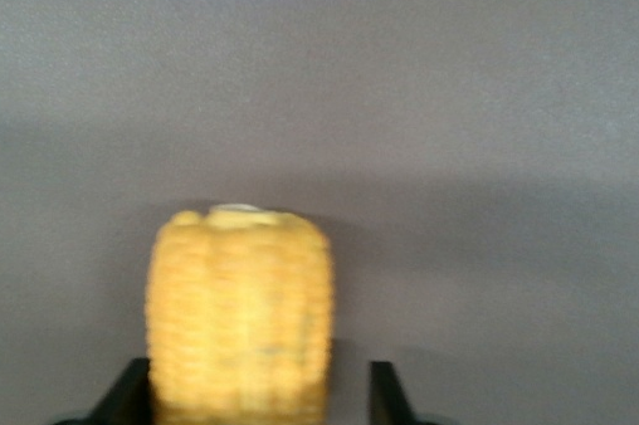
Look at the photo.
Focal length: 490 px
To aim the TCP right at the corn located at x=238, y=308, is that up or down in the image?
A: down
B: up
B
